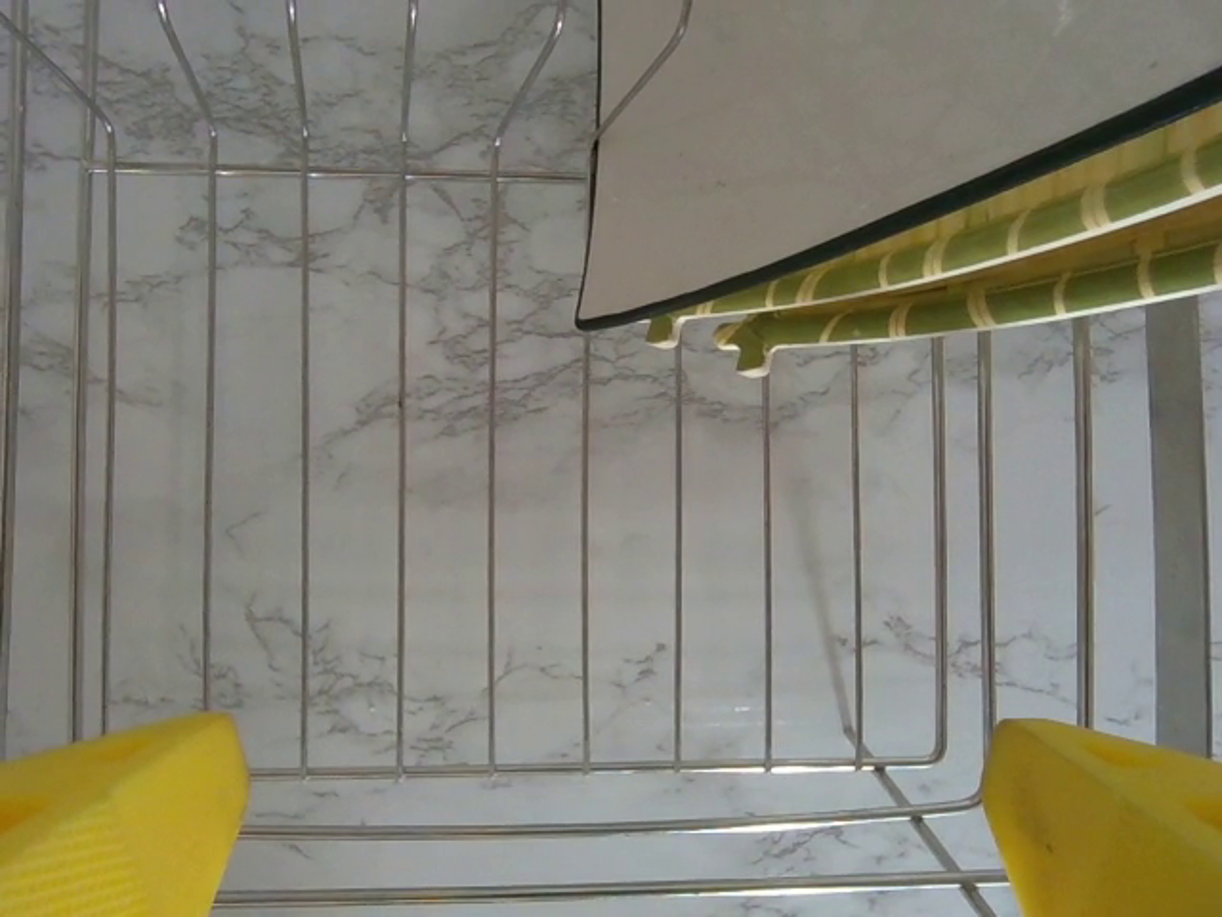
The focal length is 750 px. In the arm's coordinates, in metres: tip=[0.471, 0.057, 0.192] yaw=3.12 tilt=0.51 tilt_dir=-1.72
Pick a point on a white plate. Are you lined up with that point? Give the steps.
White plate: at (860, 134)
Where the gripper would land: (584, 604)
Offset right in the picture ≈ 0.053 m
Offset up in the picture ≈ 0.107 m
Picture right, in the arm's axes = (cos(yaw), sin(yaw)) = (cos(3.12), sin(3.12)) = (-1.000, 0.022)
Picture up, in the arm's axes = (-sin(yaw), cos(yaw)) = (-0.022, -1.000)
Move = offset right · picture right + offset up · picture up = 0.053 · (-1.000, 0.022) + 0.107 · (-0.022, -1.000) = (-0.055, -0.106) m
New position = tip + move = (0.471, 0.057) + (-0.055, -0.106) = (0.416, -0.049) m
Length of the move = √((-0.055)² + (-0.106)²) = 0.119 m
Lined up (within 0.02 m)? 0.119 ≥ 0.02, so no
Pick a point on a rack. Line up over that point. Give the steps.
Rack: at (493, 480)
Where the gripper would land: (584, 604)
Offset right in the picture ≈ -0.032 m
Offset up in the picture ≈ 0.044 m
Picture right, in the arm's axes = (cos(yaw), sin(yaw)) = (cos(3.12), sin(3.12)) = (-1.000, 0.022)
Picture up, in the arm's axes = (-sin(yaw), cos(yaw)) = (-0.022, -1.000)
Move = offset right · picture right + offset up · picture up = -0.032 · (-1.000, 0.022) + 0.044 · (-0.022, -1.000) = (0.031, -0.045) m
New position = tip + move = (0.471, 0.057) + (0.031, -0.045) = (0.502, 0.012) m
Length of the move = √(0.031² + (-0.045)²) = 0.055 m
Already lined up (within 0.02 m)? 0.055 ≥ 0.02, so no
